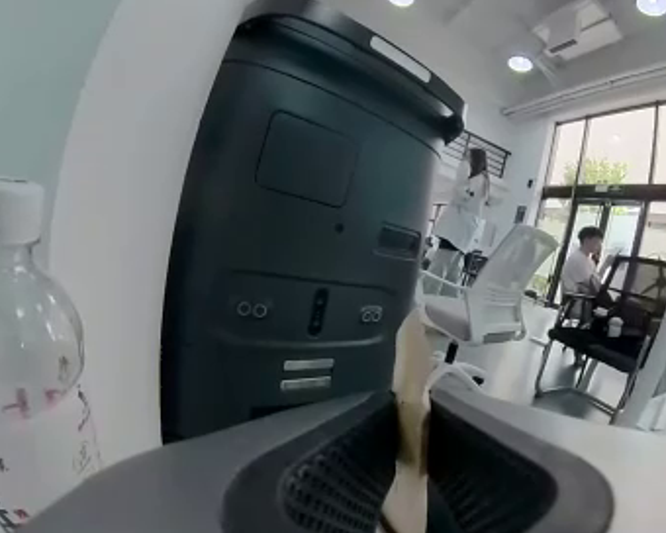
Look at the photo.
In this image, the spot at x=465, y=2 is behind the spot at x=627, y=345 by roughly one hundred fourteen inches.
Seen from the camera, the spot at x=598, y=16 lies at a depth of one hundred two inches.
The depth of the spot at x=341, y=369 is twenty-three inches.
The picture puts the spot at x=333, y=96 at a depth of seventeen inches.
